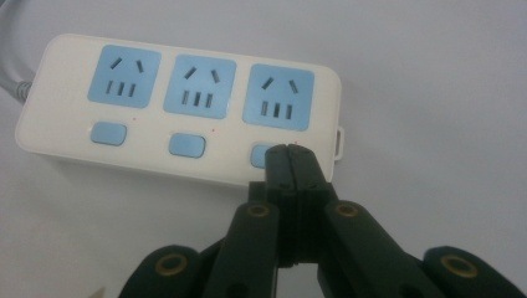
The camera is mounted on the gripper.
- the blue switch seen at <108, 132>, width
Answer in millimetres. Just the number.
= 12
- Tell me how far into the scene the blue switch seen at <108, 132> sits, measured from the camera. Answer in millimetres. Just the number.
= 138
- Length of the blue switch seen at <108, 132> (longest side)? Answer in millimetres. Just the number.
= 17
